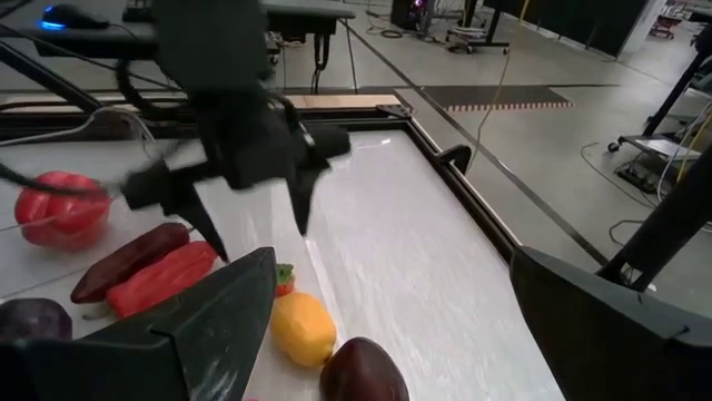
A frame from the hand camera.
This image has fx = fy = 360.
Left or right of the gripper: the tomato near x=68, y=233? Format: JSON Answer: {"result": "left"}
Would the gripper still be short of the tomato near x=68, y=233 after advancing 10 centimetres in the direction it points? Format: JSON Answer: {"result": true}
